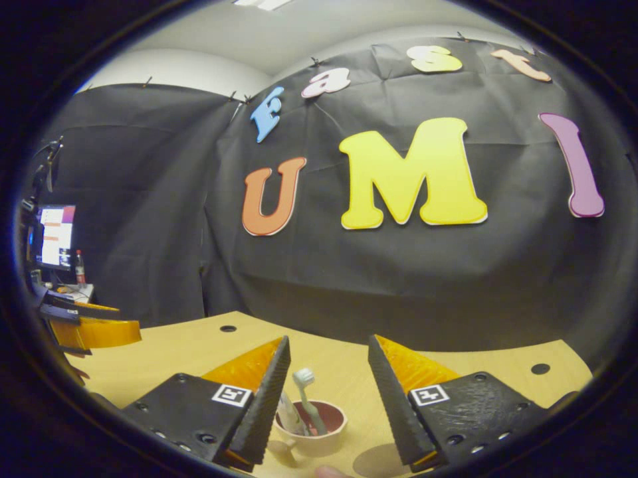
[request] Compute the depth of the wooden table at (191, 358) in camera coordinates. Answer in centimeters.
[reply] Somewhere near 38.6 centimeters.
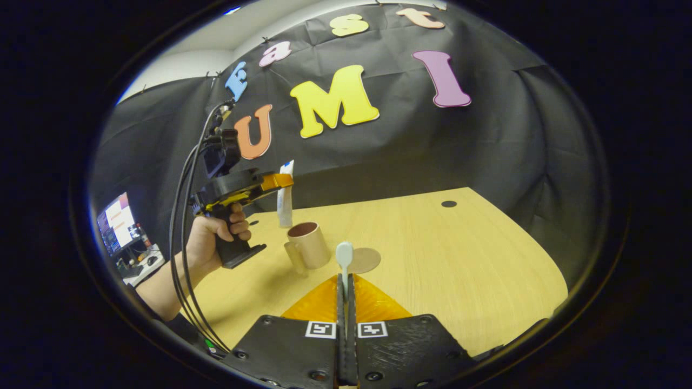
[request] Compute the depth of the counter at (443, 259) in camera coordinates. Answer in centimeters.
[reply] Somewhere near 27.1 centimeters.
